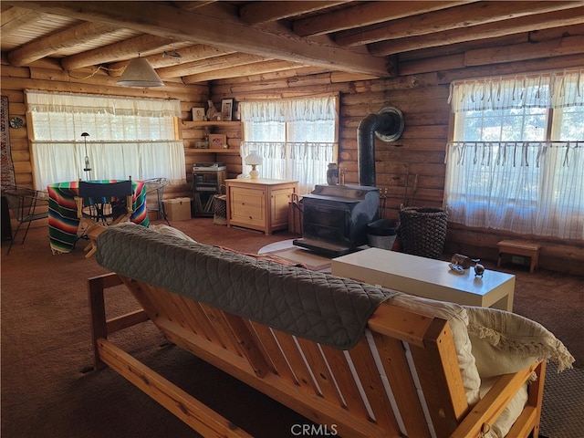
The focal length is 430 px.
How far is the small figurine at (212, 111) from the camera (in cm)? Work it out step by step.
Endpoints: (210, 100), (209, 120)
Physical size ≈ 34.7 cm
Apparent size = sqrt((210 - 209)^2 + (120 - 100)^2) = 20 px
Distance = focal length * physical size / apparent size = 430 * 34.7 / 20 = 746.1 cm
